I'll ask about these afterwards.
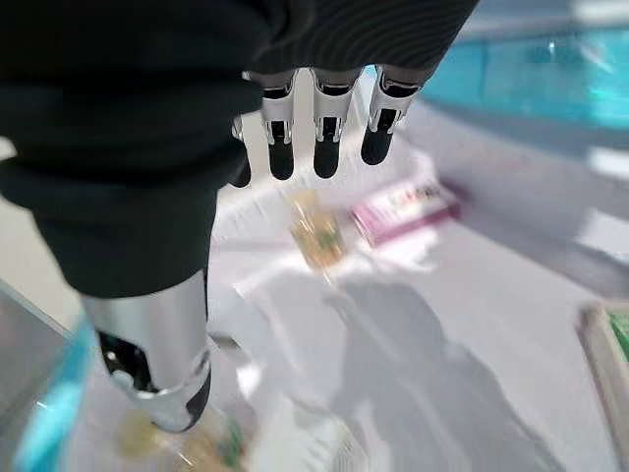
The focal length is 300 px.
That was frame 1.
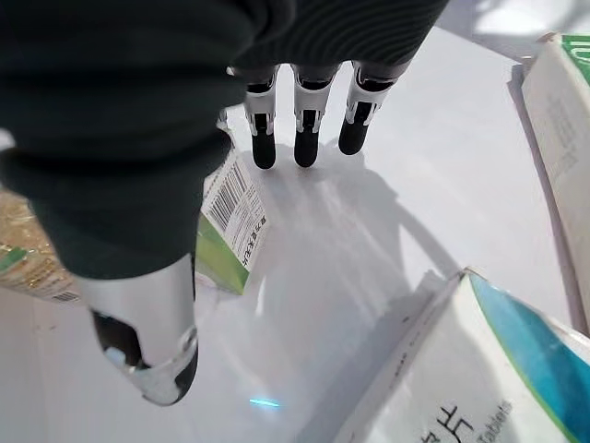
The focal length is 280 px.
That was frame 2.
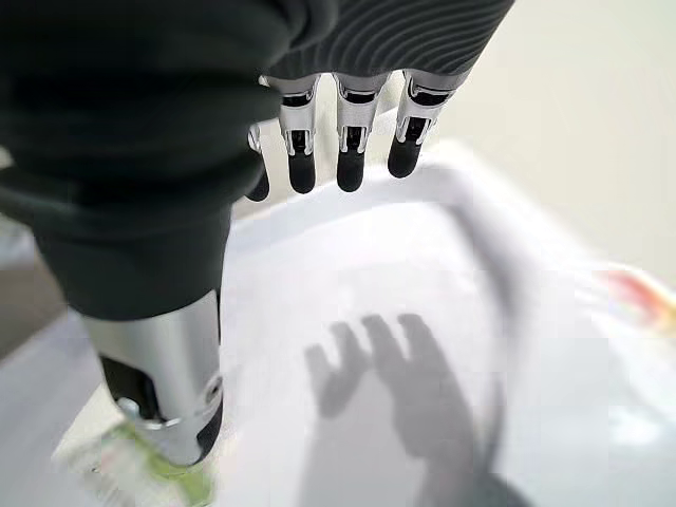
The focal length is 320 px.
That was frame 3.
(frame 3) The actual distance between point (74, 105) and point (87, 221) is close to 1.5 centimetres.
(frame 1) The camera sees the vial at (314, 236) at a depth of 34.3 centimetres.
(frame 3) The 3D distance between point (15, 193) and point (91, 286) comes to 1.7 centimetres.
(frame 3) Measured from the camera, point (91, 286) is 5.3 centimetres away.
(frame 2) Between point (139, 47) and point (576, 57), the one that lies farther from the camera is point (576, 57).
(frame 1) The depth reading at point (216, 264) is 35.8 centimetres.
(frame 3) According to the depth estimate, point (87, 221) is 4.5 centimetres from the camera.
